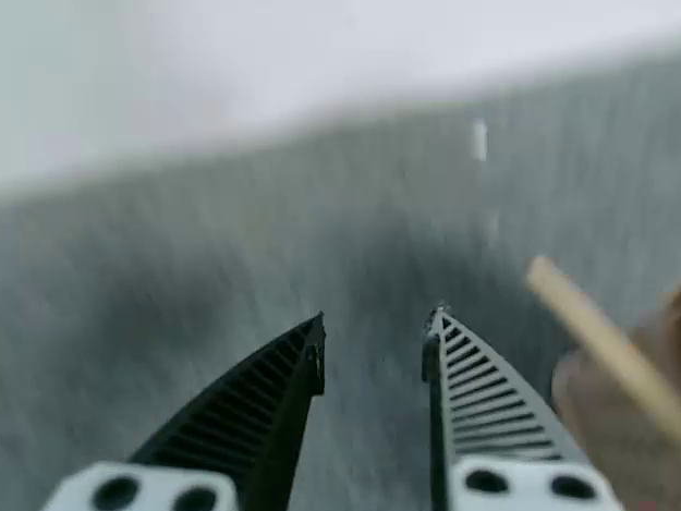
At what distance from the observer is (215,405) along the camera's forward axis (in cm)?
9.8

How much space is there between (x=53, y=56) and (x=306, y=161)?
0.511 ft

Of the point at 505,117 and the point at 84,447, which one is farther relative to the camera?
the point at 505,117

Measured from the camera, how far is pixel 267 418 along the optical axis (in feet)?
0.321

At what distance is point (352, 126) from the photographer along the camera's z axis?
33.4cm

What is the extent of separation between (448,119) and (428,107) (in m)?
0.016

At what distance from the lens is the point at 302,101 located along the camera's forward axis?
34.6cm

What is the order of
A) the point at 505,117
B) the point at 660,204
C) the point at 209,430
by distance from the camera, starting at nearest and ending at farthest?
the point at 209,430, the point at 660,204, the point at 505,117

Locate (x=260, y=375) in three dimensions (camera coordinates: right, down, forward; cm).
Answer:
(-1.8, 2.7, 11.0)

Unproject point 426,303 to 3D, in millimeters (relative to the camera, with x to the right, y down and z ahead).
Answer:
(49, 27, 281)

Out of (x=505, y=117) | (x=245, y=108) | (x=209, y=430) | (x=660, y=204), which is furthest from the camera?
(x=245, y=108)

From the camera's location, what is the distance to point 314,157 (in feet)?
1.083

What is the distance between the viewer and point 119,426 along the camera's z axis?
0.945 ft

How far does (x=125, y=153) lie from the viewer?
1.171 feet

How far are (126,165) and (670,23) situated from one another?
1.243ft

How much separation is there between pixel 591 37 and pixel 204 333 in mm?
314

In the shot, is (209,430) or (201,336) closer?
(209,430)

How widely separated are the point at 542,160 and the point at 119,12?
9.96 inches

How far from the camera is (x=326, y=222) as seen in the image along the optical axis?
0.311 m

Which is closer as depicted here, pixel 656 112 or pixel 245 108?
pixel 656 112

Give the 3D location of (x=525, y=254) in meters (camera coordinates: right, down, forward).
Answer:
(0.106, -0.001, 0.281)

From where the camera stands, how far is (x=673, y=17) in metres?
0.320

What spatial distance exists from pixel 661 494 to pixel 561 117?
22.6 cm
